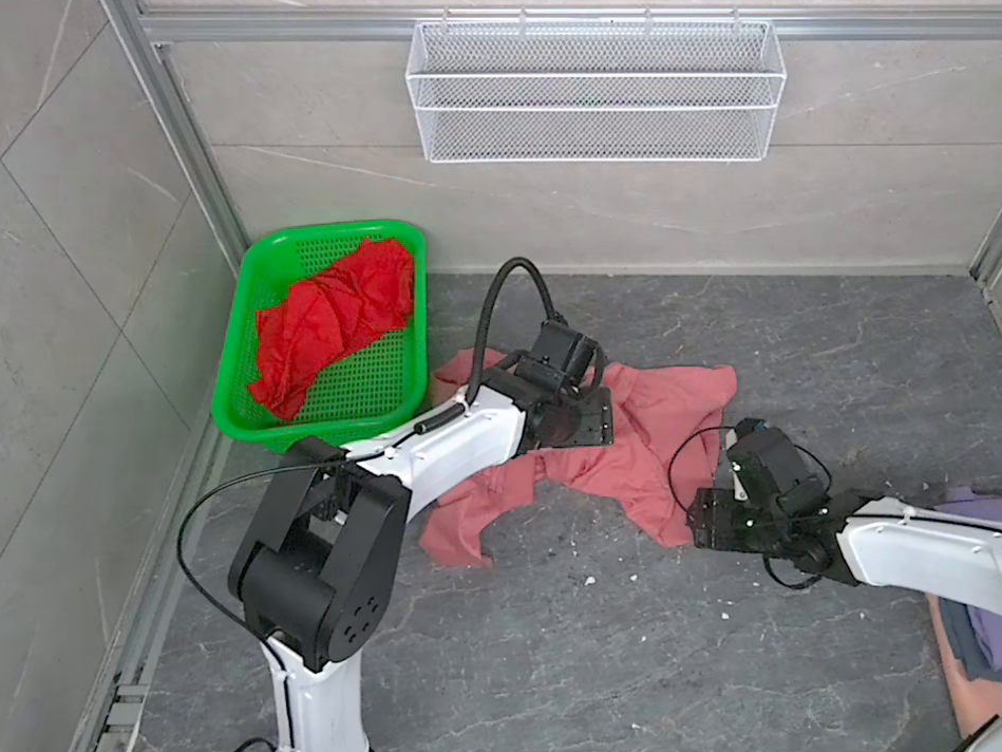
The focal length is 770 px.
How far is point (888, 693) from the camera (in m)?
0.83
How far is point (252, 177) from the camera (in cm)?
112.0
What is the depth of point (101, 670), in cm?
89.8
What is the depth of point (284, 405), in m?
1.04
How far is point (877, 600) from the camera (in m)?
0.90
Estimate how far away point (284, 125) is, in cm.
105.9
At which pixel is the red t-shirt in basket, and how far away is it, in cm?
(375, 287), 114.7 cm
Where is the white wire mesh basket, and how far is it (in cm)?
(475, 100), 89.8 cm
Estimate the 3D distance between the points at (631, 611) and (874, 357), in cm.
52.8
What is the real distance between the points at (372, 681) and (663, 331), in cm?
61.3
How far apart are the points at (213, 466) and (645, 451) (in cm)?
58.2
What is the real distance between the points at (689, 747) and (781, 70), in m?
0.74
